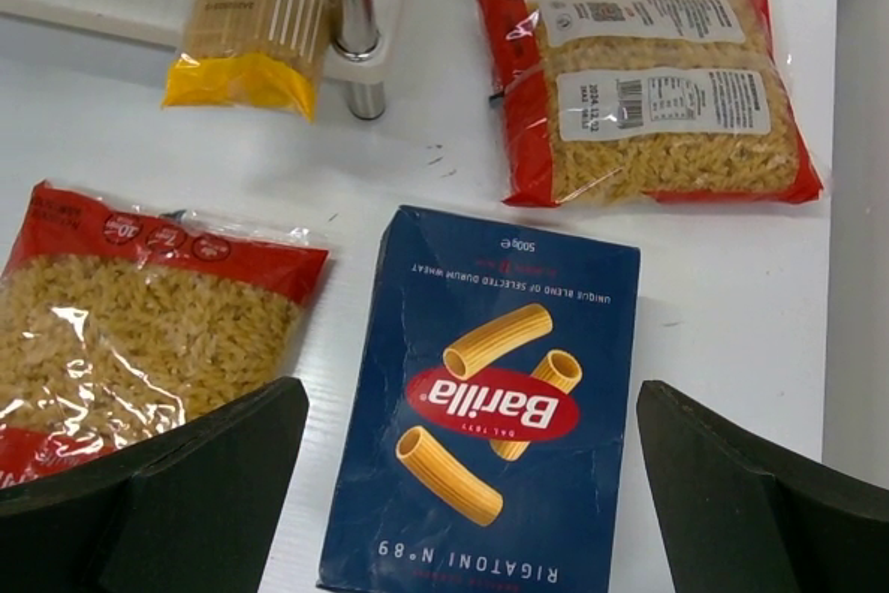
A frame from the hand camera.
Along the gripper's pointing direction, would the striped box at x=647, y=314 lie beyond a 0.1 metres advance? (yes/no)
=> I can't see the striped box here.
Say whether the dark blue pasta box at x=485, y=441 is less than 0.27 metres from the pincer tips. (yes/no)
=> yes
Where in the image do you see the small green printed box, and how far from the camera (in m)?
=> I can't see the small green printed box here.
